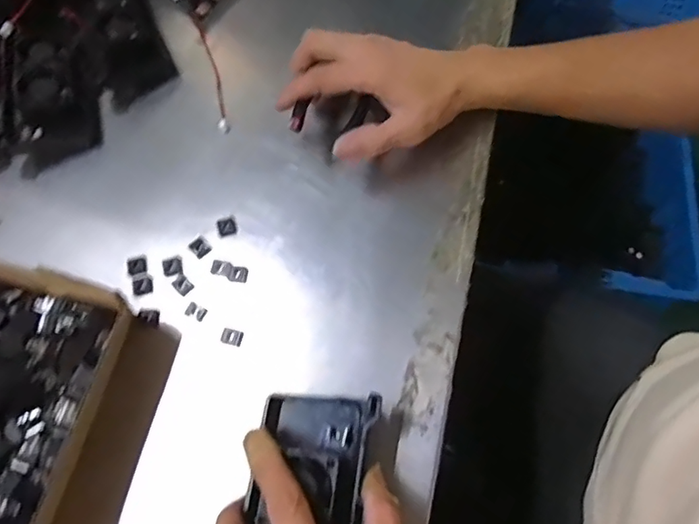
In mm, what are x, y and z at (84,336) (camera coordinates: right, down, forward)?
(-171, 46, 350)

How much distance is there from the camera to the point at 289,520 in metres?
0.27

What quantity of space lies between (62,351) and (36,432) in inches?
1.88

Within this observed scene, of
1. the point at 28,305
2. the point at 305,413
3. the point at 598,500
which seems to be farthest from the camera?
the point at 598,500

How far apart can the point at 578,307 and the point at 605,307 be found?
0.05m

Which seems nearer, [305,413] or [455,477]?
[305,413]

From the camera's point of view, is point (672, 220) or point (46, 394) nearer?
point (46, 394)

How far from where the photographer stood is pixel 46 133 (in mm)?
426

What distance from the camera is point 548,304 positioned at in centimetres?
79.6

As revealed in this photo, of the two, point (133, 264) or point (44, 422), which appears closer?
point (44, 422)

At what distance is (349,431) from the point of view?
0.32m

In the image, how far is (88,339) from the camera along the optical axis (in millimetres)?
351

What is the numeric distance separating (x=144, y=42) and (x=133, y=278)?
8.50 inches

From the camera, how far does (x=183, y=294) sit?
37.9 centimetres

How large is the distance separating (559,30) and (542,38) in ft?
0.12

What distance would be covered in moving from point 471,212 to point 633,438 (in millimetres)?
223

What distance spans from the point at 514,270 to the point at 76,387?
0.67 m

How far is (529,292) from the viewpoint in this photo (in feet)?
2.65

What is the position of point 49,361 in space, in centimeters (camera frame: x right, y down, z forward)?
(-18.8, 6.1, 34.2)

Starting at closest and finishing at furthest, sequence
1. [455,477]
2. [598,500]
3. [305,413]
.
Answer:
1. [305,413]
2. [598,500]
3. [455,477]

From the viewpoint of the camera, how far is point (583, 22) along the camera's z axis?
104.8 cm

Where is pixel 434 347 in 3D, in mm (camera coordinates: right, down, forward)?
(59, 57, 354)

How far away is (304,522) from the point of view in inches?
10.59
